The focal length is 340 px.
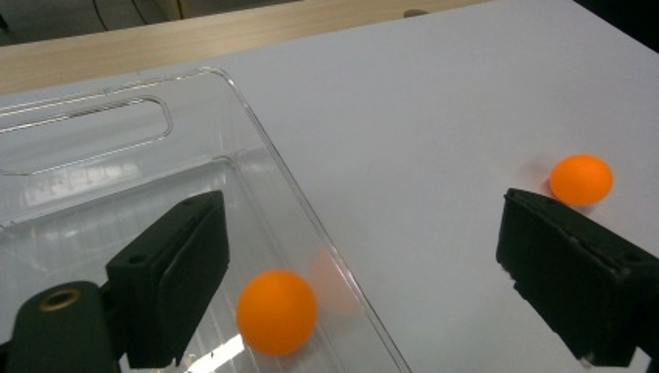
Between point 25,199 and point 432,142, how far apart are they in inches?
11.35

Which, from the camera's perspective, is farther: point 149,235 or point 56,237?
point 56,237

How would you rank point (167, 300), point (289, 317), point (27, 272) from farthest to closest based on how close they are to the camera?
point (27, 272) → point (289, 317) → point (167, 300)

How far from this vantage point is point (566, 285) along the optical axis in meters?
0.070

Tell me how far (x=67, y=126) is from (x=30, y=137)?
23 mm

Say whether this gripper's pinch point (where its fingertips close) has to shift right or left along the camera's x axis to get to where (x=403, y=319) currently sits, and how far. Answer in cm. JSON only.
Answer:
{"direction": "right", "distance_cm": 3.4}

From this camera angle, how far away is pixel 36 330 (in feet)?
0.173

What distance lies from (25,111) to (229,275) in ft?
0.419

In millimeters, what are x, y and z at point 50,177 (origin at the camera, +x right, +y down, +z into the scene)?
(-168, -5, 201)

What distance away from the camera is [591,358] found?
6.5cm

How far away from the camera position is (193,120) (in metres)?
0.213

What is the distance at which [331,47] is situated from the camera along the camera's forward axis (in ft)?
1.129

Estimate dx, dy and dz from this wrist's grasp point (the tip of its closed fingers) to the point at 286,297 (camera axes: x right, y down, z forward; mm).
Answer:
(-30, 46, 47)

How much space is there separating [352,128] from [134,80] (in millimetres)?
186

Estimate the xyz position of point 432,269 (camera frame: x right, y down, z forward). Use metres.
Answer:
(0.069, 0.055, 0.222)

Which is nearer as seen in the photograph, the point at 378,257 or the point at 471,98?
the point at 378,257

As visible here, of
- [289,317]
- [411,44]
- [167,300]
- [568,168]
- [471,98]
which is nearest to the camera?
[167,300]

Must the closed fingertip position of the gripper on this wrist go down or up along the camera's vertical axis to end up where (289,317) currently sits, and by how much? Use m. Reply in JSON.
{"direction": "down", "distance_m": 0.055}

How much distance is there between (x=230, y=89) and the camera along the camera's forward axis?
18.5 centimetres

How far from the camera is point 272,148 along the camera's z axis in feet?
0.526

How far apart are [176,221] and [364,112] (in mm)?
241

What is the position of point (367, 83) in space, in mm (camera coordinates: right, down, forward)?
(38, -98, 321)

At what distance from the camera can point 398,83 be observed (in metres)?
0.328

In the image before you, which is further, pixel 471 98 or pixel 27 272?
pixel 471 98

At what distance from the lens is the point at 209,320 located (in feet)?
0.604

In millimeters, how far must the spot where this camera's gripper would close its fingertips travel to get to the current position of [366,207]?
130

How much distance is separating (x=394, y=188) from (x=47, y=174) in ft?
0.738
